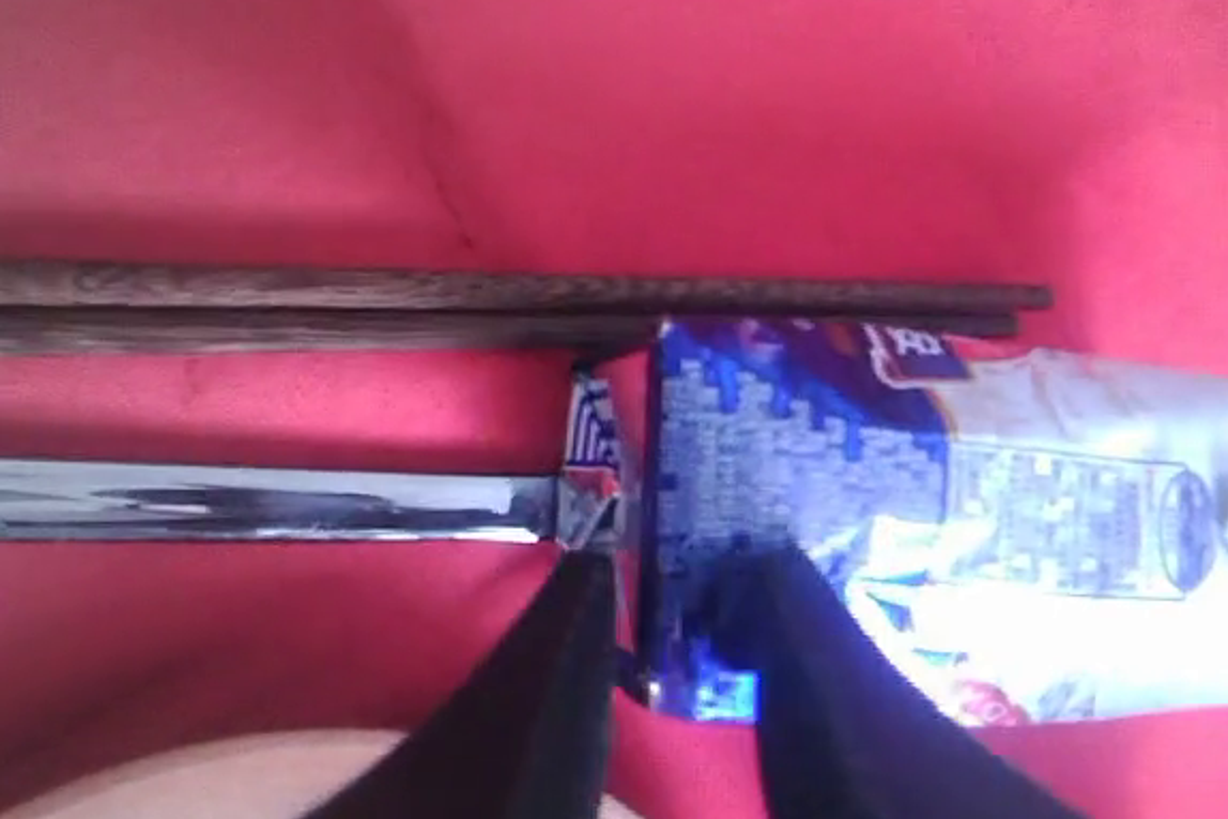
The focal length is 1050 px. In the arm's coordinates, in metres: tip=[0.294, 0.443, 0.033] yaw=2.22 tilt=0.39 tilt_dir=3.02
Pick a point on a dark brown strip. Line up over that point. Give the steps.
Dark brown strip: at (31, 283)
Spot straight below the gripper: (693, 633)
Error right in the picture ≈ -0.076 m
Error up in the picture ≈ 0.037 m
Picture right, in the arm's axes = (cos(yaw), sin(yaw)) = (cos(2.22), sin(2.22)) = (-0.605, 0.797)
Picture up, in the arm's axes = (-sin(yaw), cos(yaw)) = (-0.797, -0.605)
Move = error right · picture right + error up · picture up = -0.076 · (-0.605, 0.797) + 0.037 · (-0.797, -0.605) = (0.016, -0.083) m
Goal = tip + move = (0.294, 0.443) + (0.016, -0.083) = (0.310, 0.360) m
Length of the move = √(0.016² + (-0.083)²) = 0.085 m
Lined up before the move (within 0.02 m)? 0.085 ≥ 0.02, so no
